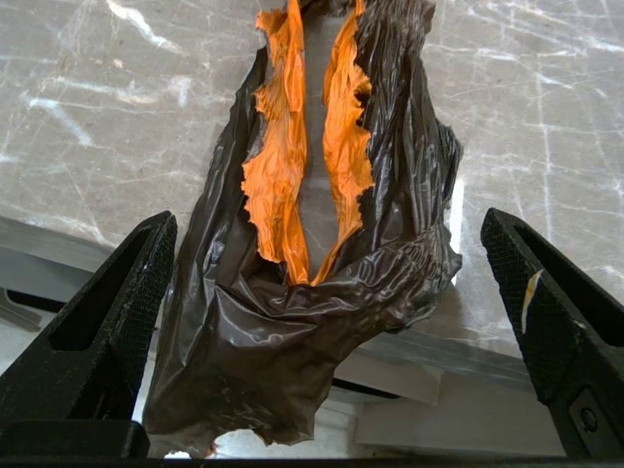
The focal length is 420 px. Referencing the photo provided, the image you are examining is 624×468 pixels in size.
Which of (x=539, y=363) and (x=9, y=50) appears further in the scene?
(x=9, y=50)

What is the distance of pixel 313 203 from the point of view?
14.3cm

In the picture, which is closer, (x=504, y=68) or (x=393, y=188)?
(x=393, y=188)

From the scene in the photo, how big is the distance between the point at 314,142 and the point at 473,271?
7.1 cm

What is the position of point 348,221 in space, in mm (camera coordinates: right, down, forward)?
(10, -4, 123)

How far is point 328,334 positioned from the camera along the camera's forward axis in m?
0.111

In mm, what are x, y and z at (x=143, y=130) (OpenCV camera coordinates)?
(-61, -37, 149)

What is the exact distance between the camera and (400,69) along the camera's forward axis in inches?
5.51

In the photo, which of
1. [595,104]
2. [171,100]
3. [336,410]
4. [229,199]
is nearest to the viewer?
[229,199]

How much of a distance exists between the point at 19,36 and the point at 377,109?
145 mm

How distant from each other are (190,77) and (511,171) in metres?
0.130

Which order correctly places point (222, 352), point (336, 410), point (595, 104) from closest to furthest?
point (222, 352), point (595, 104), point (336, 410)

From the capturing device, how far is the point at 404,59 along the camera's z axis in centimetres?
14.2

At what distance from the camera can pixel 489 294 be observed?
14.0cm

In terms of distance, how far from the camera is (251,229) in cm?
12.7

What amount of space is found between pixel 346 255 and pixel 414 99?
0.057 meters

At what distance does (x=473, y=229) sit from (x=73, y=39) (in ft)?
0.561

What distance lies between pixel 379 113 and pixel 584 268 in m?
0.090

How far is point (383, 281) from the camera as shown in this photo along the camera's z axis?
115 mm

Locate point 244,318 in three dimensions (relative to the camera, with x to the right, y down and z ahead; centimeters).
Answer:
(-1.8, 2.2, 11.0)

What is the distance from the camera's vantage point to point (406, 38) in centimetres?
14.5

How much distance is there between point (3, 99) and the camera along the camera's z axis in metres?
0.147

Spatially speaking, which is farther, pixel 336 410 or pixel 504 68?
pixel 336 410
